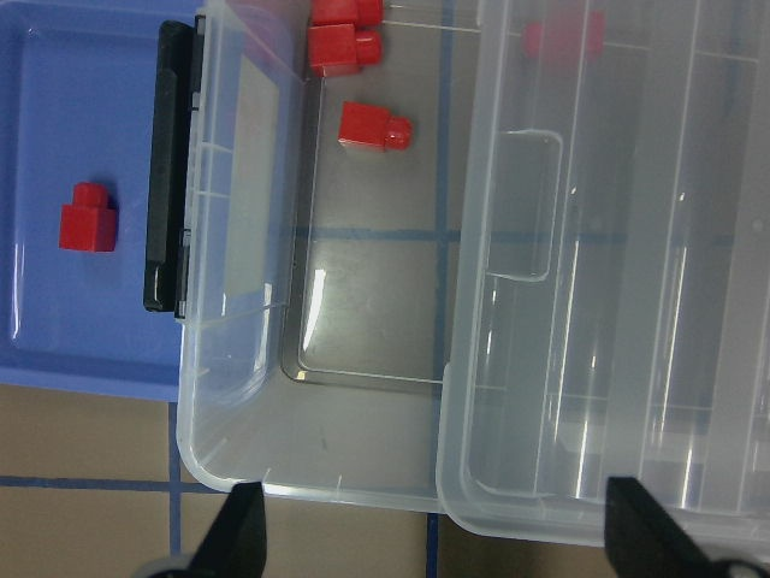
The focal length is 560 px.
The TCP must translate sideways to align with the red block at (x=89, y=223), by 10.3 inches to the left.
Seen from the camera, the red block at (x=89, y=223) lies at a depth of 18.1 inches.
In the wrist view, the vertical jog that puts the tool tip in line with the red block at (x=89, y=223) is 3.1 inches up.
